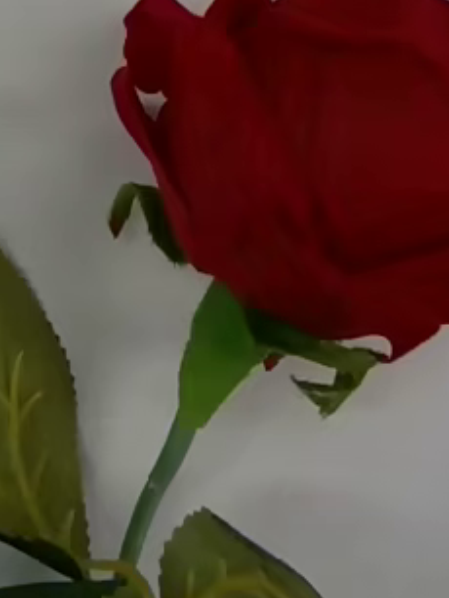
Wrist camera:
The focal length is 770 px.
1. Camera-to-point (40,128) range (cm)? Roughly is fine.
16 centimetres
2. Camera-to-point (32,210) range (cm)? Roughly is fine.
17 centimetres
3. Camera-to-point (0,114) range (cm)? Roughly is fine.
16 centimetres
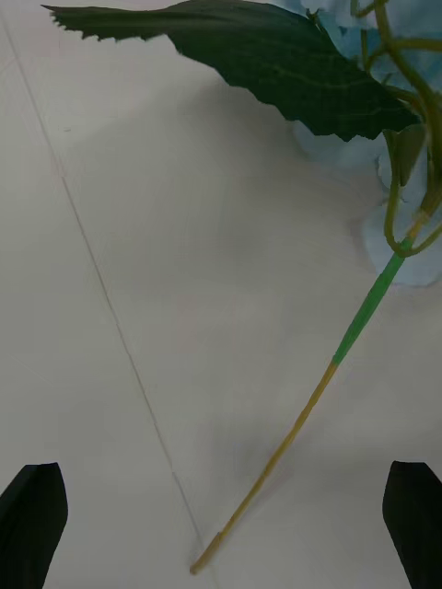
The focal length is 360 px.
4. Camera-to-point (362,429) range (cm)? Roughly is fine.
17 centimetres
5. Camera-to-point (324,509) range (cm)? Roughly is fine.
18 centimetres
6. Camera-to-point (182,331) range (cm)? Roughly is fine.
17 centimetres
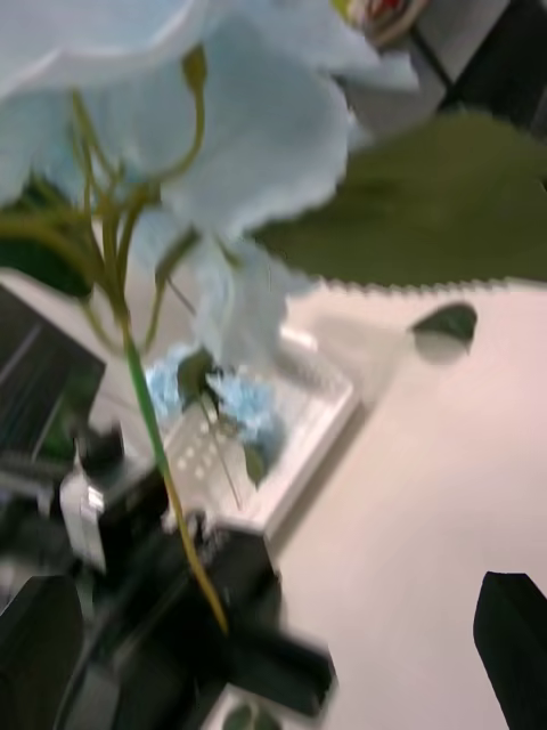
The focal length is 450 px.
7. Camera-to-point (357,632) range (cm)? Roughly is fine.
45 centimetres
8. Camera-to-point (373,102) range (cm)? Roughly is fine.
239 centimetres
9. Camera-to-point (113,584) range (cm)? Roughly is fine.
21 centimetres
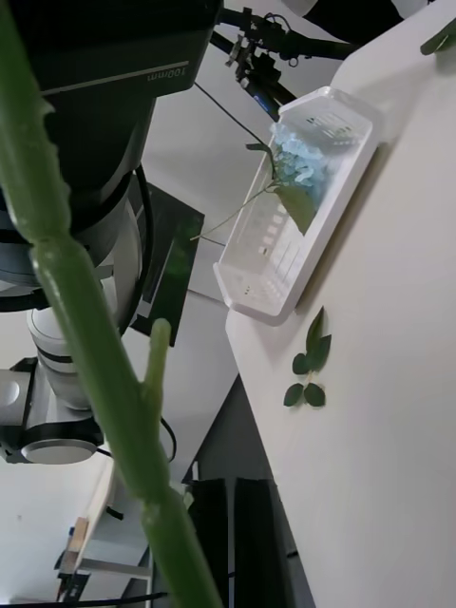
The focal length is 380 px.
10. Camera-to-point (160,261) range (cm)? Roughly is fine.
175 centimetres
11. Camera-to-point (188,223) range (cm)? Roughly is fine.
212 centimetres
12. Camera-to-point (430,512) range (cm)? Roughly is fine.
30 centimetres
